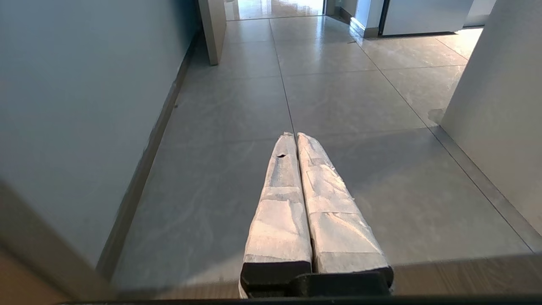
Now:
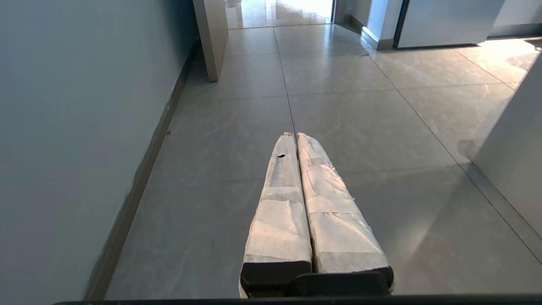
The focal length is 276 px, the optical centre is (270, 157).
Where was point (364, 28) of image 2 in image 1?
[352, 18]
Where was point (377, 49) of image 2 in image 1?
[364, 37]
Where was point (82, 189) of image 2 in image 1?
[113, 134]
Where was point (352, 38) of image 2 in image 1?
[341, 28]
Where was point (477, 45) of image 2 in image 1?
[455, 33]
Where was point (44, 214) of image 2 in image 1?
[90, 144]
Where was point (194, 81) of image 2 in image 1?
[197, 65]
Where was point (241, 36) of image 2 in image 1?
[238, 26]
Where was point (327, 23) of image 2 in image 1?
[319, 15]
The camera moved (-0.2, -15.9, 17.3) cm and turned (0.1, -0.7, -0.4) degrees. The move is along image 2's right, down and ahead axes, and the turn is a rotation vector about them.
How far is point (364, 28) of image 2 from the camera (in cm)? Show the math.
Same point in image 1: (352, 18)
Lens distortion: small
Without the rotation = (352, 18) rotated by (-0.1, 0.7, 0.4) degrees = (357, 19)
Disparity in y = 19 − 28 = -9 px, too small to triangulate
Depth by eye ≈ 217.0 cm
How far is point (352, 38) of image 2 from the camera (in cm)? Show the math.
Same point in image 1: (341, 28)
Lens distortion: small
Without the rotation = (341, 28) rotated by (-0.1, 0.7, 0.4) degrees = (345, 29)
Disparity in y = 29 − 38 = -9 px, too small to triangulate
Depth by eye ≈ 217.6 cm
